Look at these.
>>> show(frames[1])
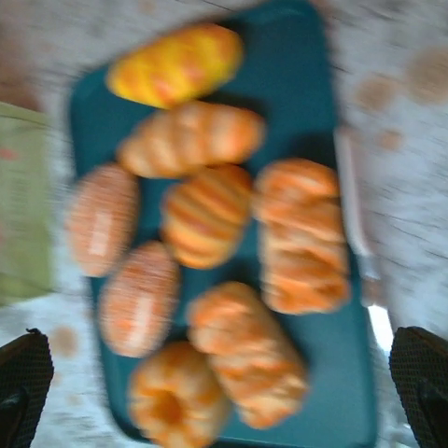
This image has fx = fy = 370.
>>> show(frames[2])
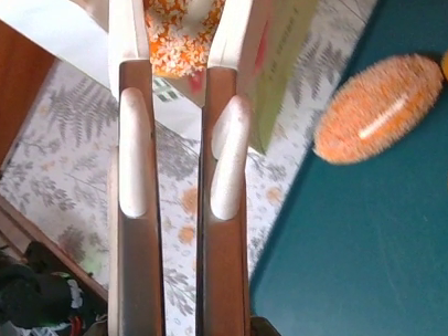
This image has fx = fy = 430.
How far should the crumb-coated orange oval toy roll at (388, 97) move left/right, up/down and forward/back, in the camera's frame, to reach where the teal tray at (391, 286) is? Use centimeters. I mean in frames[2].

right 0.9, then down 15.1, then forward 1.4

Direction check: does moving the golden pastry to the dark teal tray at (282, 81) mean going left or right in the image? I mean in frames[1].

right

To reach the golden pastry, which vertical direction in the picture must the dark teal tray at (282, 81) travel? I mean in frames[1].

down

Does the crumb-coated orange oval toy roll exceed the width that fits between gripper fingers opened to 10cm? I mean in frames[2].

no

